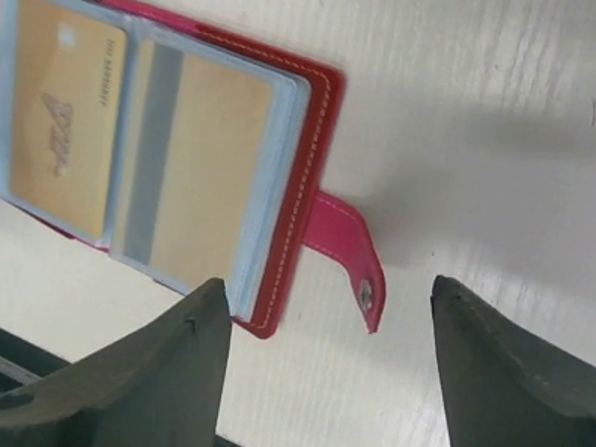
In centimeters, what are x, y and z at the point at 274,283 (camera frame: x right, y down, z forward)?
(-0.8, 2.2, 21.5)

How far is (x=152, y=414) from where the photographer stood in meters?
0.087

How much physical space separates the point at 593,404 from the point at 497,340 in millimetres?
28

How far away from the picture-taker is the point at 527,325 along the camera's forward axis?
7.10 inches

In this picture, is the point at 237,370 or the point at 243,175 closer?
the point at 243,175

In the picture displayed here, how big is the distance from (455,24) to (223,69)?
3.07 inches

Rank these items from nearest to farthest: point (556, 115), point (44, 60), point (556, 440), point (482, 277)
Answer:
point (556, 440), point (556, 115), point (482, 277), point (44, 60)

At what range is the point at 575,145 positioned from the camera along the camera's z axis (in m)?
0.160

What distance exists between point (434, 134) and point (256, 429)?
0.475 feet

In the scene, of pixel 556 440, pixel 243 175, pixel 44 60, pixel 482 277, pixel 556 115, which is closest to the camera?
pixel 556 440

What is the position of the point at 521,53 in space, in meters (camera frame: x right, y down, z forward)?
(0.063, -0.048, 0.161)

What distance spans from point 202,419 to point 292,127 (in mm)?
105

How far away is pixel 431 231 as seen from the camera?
0.188 meters

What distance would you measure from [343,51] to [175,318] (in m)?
0.109

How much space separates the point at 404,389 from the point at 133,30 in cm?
16.0

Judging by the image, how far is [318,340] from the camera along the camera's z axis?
0.220 metres

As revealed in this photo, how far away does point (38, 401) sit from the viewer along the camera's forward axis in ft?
0.250

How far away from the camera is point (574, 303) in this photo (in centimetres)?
17.2

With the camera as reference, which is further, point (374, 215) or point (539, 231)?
point (374, 215)

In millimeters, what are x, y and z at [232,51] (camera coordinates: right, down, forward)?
(-22, -58, 200)

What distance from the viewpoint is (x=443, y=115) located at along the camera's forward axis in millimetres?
176

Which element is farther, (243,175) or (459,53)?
(243,175)

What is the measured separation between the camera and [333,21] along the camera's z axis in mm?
185
